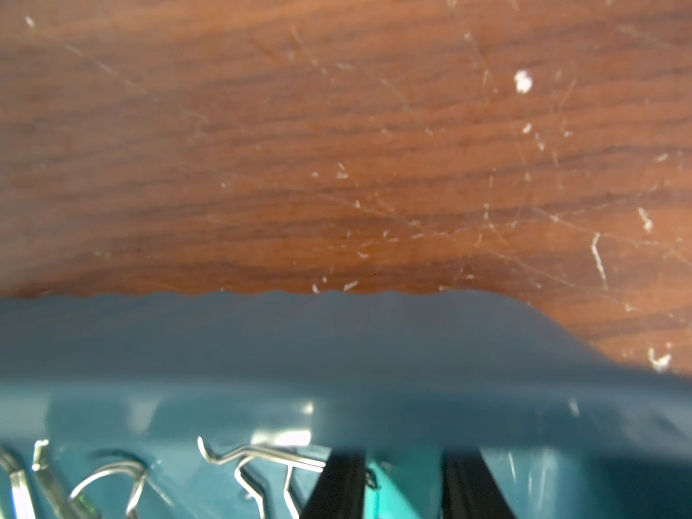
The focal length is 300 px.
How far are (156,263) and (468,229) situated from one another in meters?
0.096

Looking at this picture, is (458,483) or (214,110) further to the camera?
(214,110)

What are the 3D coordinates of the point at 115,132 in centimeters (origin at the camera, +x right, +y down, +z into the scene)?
(-6.4, -3.4, 9.5)

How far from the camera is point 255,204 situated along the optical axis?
0.093 metres

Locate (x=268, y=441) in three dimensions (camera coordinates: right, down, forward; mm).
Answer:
(-25, 58, 107)

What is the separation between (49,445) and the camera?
0.119 m

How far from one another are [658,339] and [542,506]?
65 millimetres

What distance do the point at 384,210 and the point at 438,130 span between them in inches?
1.00

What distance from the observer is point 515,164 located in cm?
8.0

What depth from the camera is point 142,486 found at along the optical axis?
0.117 m

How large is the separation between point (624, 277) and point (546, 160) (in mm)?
41

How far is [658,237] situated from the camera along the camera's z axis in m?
0.077

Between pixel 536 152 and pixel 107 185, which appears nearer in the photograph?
pixel 536 152

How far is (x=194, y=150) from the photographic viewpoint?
9.3 centimetres

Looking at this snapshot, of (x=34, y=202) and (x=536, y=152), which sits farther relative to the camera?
(x=34, y=202)

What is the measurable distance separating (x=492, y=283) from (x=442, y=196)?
0.029 m

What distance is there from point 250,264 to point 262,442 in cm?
5.8

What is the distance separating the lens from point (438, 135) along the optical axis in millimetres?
81

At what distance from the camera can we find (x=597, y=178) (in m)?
0.077

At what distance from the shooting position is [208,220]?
96 mm

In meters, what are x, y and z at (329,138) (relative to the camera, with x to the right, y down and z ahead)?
(-0.004, -0.032, 0.086)
